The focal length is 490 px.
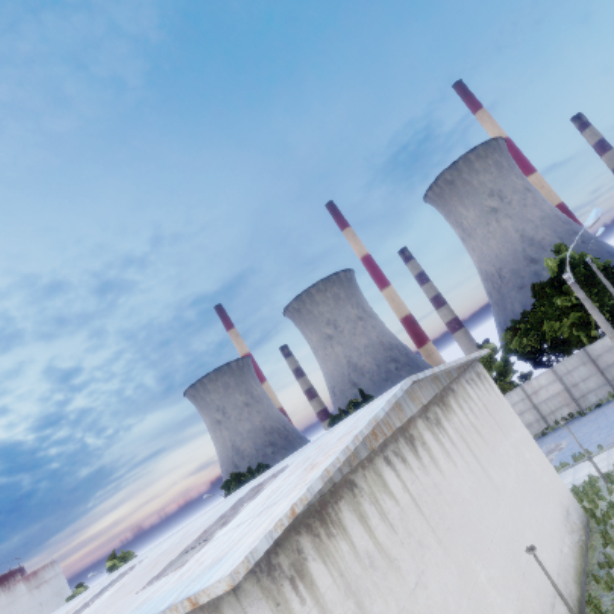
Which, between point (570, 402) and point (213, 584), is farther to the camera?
point (570, 402)

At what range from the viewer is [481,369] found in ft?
69.2

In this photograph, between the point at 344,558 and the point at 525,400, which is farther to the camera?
the point at 525,400

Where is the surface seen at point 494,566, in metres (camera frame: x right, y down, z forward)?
(5.20, 7.04, 13.13)

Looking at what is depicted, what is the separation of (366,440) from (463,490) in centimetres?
412

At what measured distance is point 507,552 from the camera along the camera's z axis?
1393 cm

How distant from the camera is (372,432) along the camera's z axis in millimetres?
12807

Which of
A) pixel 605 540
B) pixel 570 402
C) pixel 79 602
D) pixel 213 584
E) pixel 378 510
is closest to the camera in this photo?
pixel 213 584

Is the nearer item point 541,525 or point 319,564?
point 319,564

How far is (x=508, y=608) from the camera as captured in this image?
12.5 metres

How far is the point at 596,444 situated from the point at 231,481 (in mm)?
41658

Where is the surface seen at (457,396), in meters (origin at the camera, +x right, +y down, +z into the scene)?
(5.69, 3.33, 17.70)

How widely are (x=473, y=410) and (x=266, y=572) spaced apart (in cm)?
1181

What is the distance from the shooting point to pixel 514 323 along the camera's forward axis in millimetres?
42021

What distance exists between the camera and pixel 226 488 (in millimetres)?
57870

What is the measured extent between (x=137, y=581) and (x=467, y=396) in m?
12.2

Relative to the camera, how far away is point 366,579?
988 cm

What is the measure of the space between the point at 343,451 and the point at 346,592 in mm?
2551

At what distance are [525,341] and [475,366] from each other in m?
20.4

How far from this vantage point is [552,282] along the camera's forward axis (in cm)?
3887

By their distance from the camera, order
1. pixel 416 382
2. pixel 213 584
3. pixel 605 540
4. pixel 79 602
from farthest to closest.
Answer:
pixel 79 602 > pixel 605 540 > pixel 416 382 > pixel 213 584

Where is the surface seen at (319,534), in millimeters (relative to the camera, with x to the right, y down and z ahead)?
(327, 4402, 9744)

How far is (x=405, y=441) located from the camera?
44.7 ft
